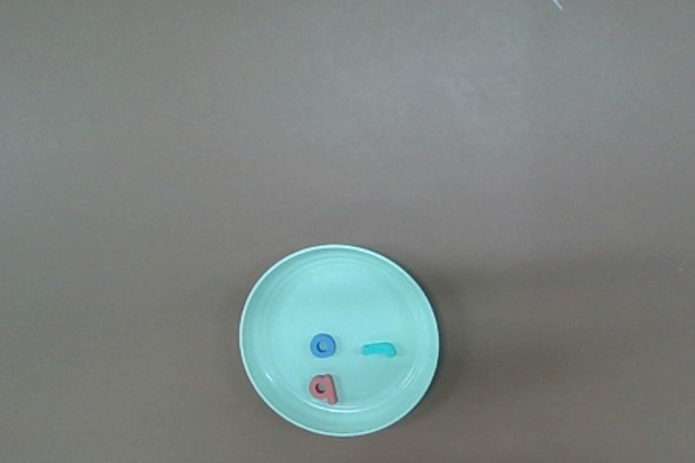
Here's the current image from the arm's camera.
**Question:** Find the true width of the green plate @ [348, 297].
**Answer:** About 19.8 centimeters.

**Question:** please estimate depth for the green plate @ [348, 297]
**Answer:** Approximately 60.2 centimeters.

